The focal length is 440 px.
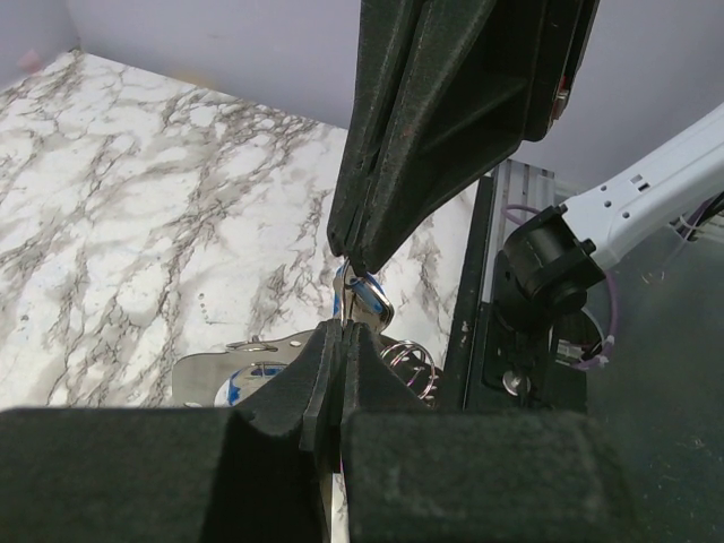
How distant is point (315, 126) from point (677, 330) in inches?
23.07

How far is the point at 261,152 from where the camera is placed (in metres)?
0.646

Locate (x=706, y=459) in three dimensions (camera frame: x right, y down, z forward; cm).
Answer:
(35.3, 18.9, 45.4)

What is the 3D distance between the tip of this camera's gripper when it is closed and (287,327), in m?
0.337

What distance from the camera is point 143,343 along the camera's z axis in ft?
1.440

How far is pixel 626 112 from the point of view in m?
0.618

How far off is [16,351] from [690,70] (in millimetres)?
830

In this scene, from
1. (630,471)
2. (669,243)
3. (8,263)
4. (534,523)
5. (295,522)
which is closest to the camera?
(534,523)

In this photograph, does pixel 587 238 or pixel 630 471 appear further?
pixel 630 471

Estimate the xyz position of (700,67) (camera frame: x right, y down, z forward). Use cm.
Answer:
(42.3, -26.5, 55.5)

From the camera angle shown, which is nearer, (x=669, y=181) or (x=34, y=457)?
(x=34, y=457)

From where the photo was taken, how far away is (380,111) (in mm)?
123

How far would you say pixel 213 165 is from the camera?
0.613 m

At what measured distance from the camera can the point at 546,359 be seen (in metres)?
0.493

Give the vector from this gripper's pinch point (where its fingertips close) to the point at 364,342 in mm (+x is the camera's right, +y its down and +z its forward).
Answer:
(6, -1, -25)

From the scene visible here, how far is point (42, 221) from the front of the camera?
511mm

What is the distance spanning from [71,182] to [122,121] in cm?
13.9

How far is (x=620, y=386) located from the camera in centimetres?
49.2

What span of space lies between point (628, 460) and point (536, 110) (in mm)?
429

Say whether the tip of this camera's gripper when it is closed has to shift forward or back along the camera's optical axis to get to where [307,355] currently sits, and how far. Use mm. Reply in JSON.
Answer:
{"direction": "back", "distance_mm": 37}

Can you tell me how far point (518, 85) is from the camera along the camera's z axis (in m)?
0.142

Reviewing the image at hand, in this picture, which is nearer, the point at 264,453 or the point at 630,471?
the point at 264,453

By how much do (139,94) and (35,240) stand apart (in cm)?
31.2

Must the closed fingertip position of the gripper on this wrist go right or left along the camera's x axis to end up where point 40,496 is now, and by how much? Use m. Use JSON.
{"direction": "left", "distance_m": 0.016}

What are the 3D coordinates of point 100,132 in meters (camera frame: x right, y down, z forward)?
(-0.375, -0.203, 0.620)

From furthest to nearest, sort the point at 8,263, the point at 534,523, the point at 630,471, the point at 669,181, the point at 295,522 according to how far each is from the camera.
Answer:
the point at 8,263
the point at 630,471
the point at 669,181
the point at 295,522
the point at 534,523
